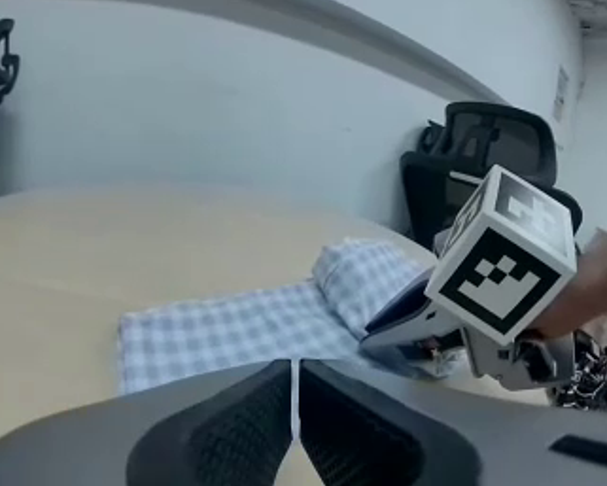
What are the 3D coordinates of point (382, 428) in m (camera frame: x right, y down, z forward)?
(0.021, 0.049, 0.068)

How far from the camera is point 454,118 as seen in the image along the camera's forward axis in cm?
69.5

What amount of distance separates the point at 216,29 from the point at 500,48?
1852 millimetres

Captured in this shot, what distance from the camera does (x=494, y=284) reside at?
14.7 cm

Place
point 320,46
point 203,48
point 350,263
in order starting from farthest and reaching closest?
point 320,46, point 203,48, point 350,263

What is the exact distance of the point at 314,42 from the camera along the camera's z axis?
107.9 centimetres

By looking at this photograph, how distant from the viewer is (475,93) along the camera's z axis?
67.04 inches

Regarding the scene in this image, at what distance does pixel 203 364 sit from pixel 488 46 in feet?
7.268

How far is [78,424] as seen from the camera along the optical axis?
0.055 m

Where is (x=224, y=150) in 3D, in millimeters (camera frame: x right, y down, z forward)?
(-323, -376, 1097)

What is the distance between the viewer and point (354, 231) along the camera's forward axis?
641 mm

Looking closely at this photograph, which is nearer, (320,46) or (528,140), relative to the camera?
(528,140)

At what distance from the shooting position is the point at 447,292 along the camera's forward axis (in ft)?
0.535

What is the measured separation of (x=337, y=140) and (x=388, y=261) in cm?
114.2

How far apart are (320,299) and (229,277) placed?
121 mm

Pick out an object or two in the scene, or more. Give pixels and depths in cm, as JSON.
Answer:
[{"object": "pants", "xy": [225, 328], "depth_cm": 27.7}]

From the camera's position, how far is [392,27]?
1.070 metres

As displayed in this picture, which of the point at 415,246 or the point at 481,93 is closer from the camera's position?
the point at 415,246
